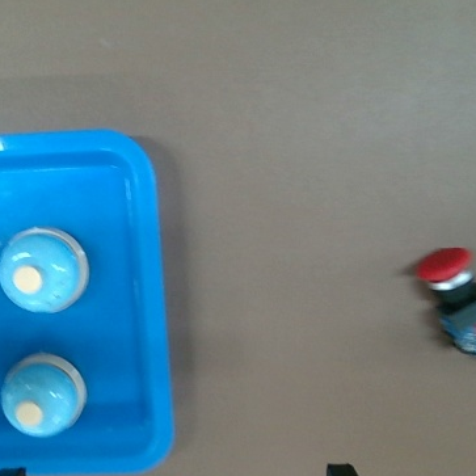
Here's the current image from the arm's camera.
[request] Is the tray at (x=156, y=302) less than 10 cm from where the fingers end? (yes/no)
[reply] No.
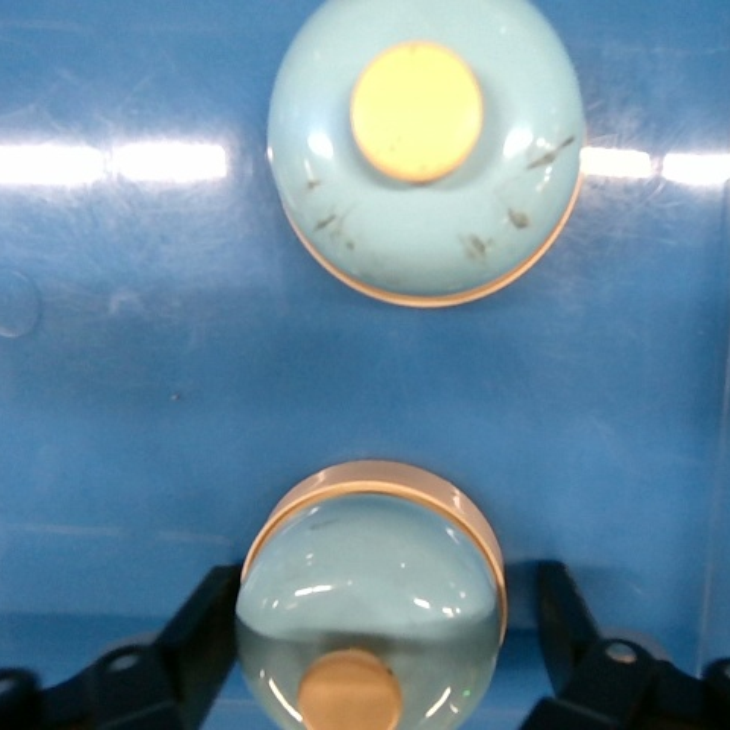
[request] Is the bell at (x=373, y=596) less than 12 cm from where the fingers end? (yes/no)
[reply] Yes.
